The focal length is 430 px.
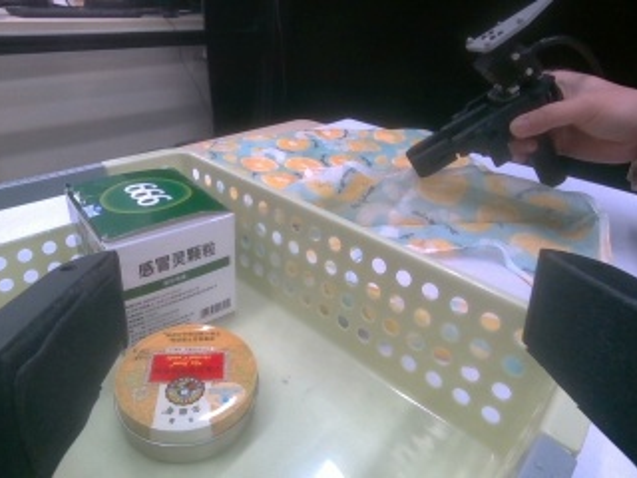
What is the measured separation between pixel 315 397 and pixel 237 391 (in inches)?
1.94

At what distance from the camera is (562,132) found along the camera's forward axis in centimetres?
41.6

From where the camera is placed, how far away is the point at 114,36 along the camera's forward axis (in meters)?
1.09

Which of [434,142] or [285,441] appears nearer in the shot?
[285,441]

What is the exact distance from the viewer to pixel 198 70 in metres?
1.75

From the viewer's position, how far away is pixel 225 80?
1.45 metres

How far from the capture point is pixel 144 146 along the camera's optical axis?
1.68 metres

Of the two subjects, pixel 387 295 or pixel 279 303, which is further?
pixel 279 303

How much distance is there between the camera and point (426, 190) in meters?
0.47

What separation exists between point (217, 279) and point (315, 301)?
0.06 m

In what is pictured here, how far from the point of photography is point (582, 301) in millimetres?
82

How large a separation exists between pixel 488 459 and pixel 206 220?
0.19m

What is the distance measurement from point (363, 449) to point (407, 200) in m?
0.29

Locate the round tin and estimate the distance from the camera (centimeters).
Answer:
(186, 387), 20.2 centimeters

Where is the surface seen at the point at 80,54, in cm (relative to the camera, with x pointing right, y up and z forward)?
(-79.8, 61.9, 137.2)

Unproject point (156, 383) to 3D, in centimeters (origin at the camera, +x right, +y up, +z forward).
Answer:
(-7.9, -7.0, 20.3)

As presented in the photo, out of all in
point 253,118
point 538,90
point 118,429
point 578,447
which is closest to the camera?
point 578,447

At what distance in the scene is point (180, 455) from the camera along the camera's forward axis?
0.19 meters
